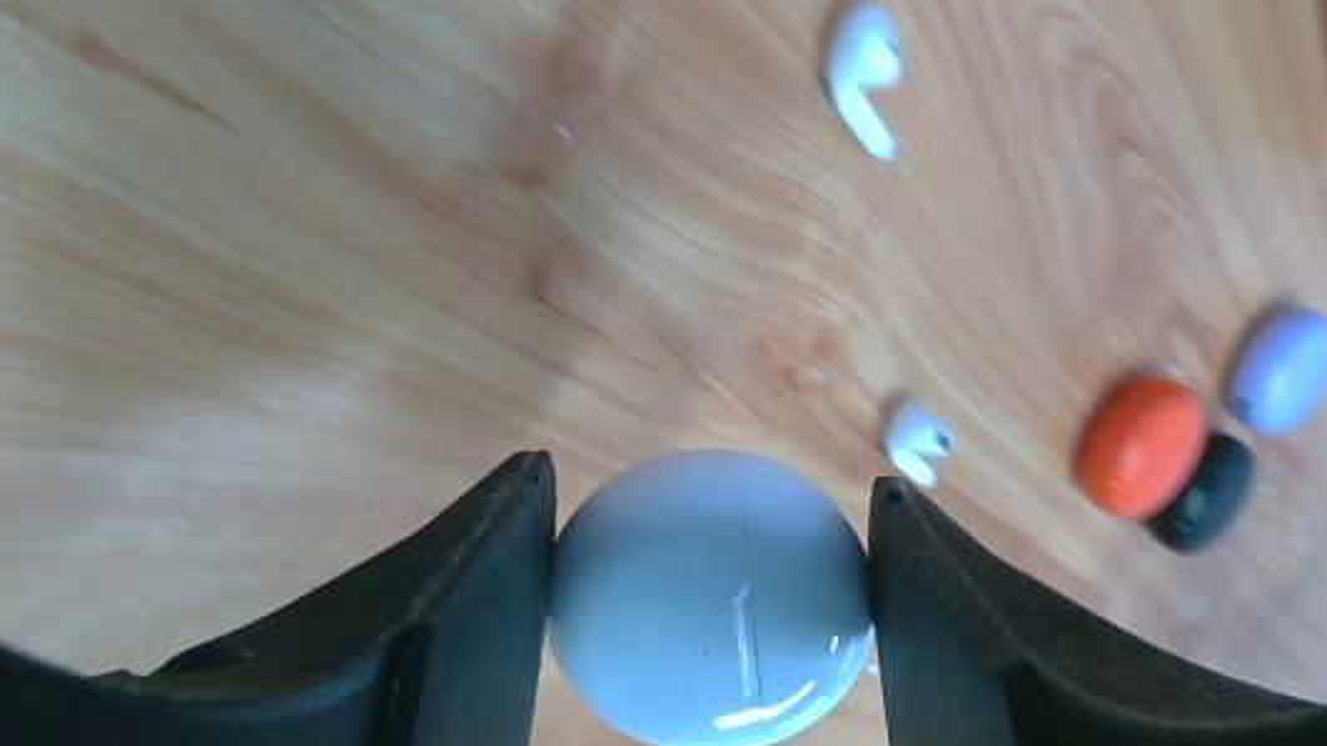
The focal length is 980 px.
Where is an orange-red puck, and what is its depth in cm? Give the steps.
Location: (1143, 437)
Edges: (1104, 506), (1181, 384)
Span in the image = sqrt((1181 - 1104)^2 + (506 - 384)^2) = 144 px
True span ≈ 4.6 cm
Distance = focal length * true span / span in the image = 980 * 4.6 / 144 = 31.3 cm
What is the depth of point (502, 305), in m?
0.175
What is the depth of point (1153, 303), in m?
0.313
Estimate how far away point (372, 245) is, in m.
0.157
